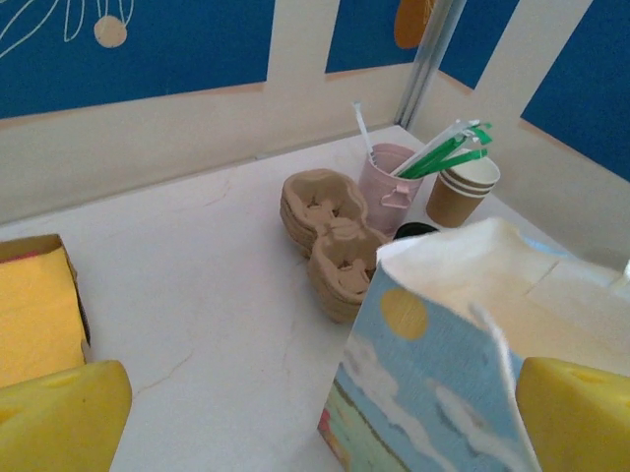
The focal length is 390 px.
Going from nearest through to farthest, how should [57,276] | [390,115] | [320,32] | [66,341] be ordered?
[66,341] < [57,276] < [320,32] < [390,115]

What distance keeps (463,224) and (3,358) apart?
64.8 centimetres

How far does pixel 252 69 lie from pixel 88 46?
0.233 metres

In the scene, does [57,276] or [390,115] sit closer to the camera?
[57,276]

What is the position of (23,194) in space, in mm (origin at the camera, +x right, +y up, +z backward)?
(-389, 55, -509)

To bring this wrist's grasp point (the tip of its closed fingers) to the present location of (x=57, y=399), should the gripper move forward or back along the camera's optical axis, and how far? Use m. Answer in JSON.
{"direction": "back", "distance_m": 0.022}

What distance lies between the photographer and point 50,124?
47.5cm

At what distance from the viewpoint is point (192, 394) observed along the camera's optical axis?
1.289 feet

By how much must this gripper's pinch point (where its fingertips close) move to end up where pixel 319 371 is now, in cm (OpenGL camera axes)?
(0.3, -11.9, -34.4)

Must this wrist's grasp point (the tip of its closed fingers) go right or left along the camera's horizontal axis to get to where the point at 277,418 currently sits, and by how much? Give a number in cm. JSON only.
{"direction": "left", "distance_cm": 4.1}

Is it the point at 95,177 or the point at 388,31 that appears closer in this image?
the point at 95,177

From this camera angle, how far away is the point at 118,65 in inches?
18.88

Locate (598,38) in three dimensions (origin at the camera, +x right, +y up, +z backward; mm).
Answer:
(451, 314, -613)

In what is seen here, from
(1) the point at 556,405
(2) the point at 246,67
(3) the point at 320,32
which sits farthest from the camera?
(3) the point at 320,32

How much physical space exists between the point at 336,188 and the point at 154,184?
30.1 centimetres

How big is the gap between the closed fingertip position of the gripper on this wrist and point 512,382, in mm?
116

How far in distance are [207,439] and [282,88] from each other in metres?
0.541

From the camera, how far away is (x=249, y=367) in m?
0.425

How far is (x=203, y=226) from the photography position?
21.93 inches

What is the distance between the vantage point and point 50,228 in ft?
1.652

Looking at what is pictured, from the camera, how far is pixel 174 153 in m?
0.617

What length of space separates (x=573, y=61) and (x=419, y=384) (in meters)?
0.684

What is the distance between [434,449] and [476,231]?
5.25 inches

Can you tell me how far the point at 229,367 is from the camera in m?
0.421

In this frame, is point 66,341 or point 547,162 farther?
point 547,162

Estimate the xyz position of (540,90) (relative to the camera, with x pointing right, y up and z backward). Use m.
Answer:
(0.410, 0.263, -0.697)

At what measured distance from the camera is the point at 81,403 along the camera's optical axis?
7.7 centimetres
